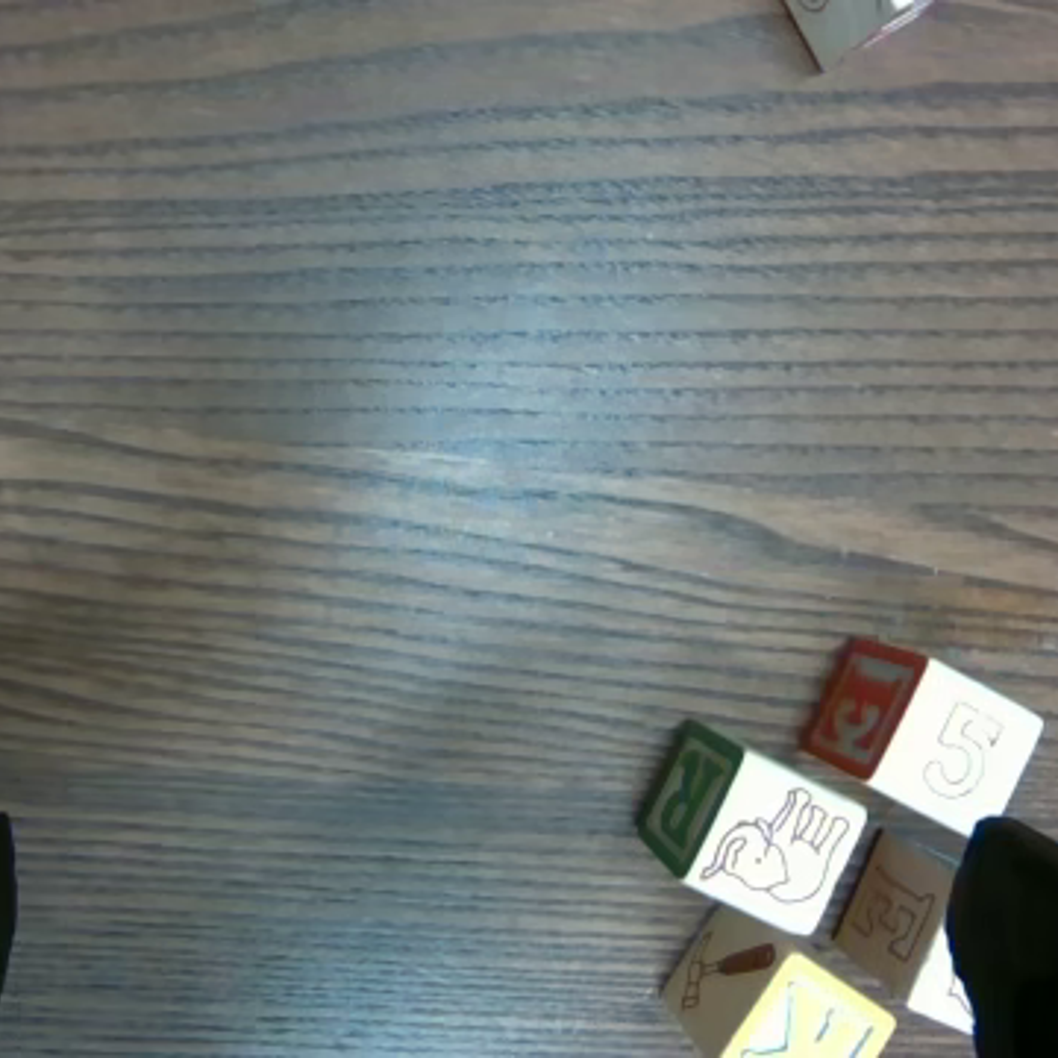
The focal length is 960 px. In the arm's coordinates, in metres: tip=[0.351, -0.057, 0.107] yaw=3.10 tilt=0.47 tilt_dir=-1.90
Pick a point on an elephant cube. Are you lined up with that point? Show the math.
Elephant cube: at (747, 827)
Spot straight below the gripper: (367, 683)
Gap right in the image ~ 0.074 m
Gap up in the image ~ -0.024 m
Image right, in the arm's axes = (cos(yaw), sin(yaw)) = (cos(3.10), sin(3.10)) = (-0.999, 0.042)
Image up, in the arm's axes = (-sin(yaw), cos(yaw)) = (-0.042, -0.999)
Move = gap right * image right + gap up * image up = 0.074 * (-0.999, 0.042) + (-0.024) * (-0.042, -0.999) = (-0.073, 0.027) m
Target = tip + move = (0.351, -0.057) + (-0.073, 0.027) = (0.278, -0.030) m
Distance to move = sqrt((-0.073)**2 + 0.027**2) = 0.078 m
Lined up (within 0.02 m)? 0.078 >= 0.02, so no
